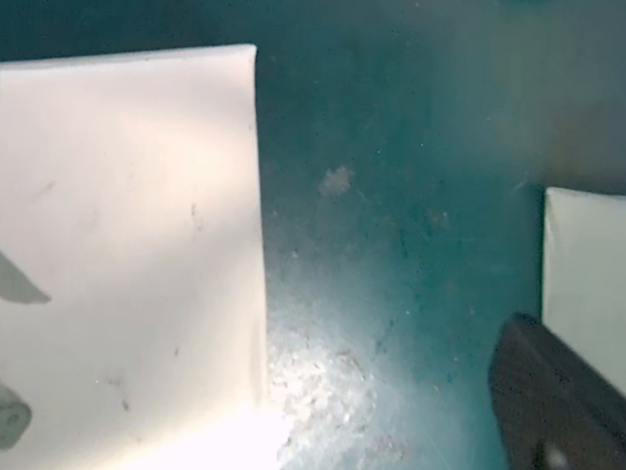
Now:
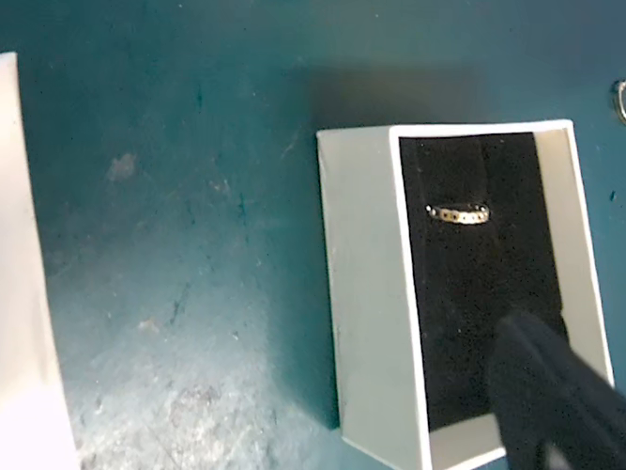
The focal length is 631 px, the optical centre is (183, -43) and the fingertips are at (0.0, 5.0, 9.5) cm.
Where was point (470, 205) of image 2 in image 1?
out of view
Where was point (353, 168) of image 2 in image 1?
[598, 241]
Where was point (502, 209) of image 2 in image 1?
out of view
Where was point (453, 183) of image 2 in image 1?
out of view
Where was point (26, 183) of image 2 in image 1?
[256, 198]
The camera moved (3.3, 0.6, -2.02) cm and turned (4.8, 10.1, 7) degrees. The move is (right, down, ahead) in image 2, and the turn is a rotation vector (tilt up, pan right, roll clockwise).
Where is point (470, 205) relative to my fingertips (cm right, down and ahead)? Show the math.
Same point in image 1: out of view, so can't triangulate
Depth ≈ 20.1 cm
Right of the camera ≈ 9.2 cm
Down from the camera ≈ 7.4 cm
Offset = (right, down, depth) − fingertips = (9.2, 7.4, 20.1) − (0.0, 5.0, 9.5) = (9.2, 2.4, 10.6) cm
Would closing now pinch that exact spot? no
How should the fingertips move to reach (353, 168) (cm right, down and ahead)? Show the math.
Same point in image 1: (598, 241)
Lens distortion: small
Corrected for the turn = (598, 241) rotated by (-4.8, -10.1, -7) degrees = (497, 232)
Disparity in x = 497 − 353 = 144 px
Pixels from centre = 497 − 183 = 314 px
Depth = (focal length × move right − pixels from centre × move ahead) ÷ disparity = (631 × 3.3 − 314 × (-2.02)) ÷ 144 = (2082.3 − (-634.28)) ÷ 144 = 2716.58 ÷ 144 = 18.9 cm
Right of the camera ≈ 5.1 cm
Down from the camera ≈ 5.9 cm
Offset = (right, down, depth) − fingertips = (5.1, 5.9, 18.9) − (0.0, 5.0, 9.5) = (5.1, 0.9, 9.4) cm
Would closing now pinch that exact spot? no
